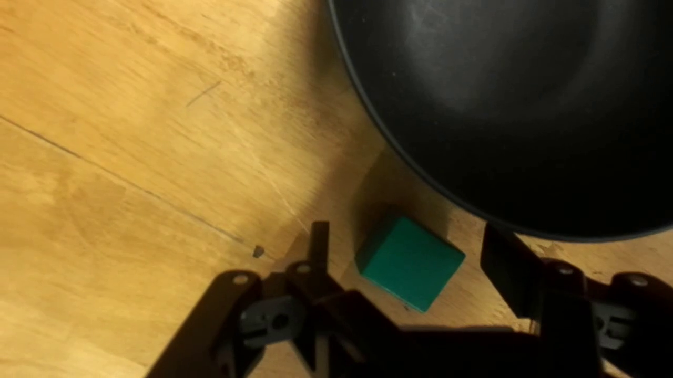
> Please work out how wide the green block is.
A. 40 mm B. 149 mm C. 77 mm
A.
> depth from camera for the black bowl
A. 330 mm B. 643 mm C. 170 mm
C.
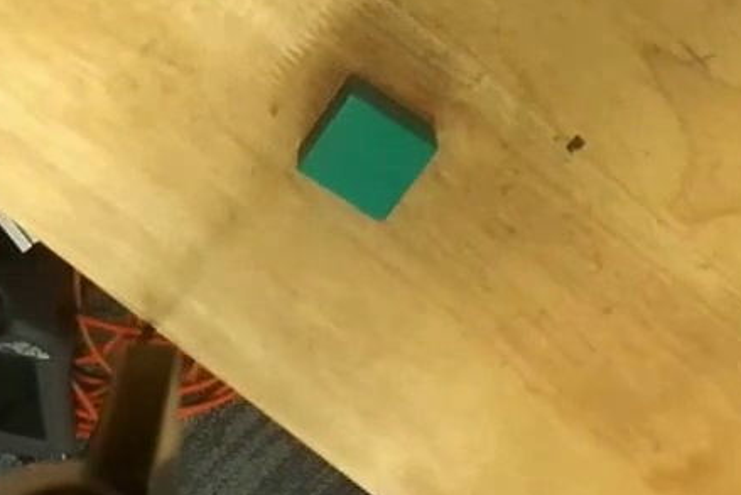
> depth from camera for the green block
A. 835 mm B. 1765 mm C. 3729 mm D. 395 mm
D.
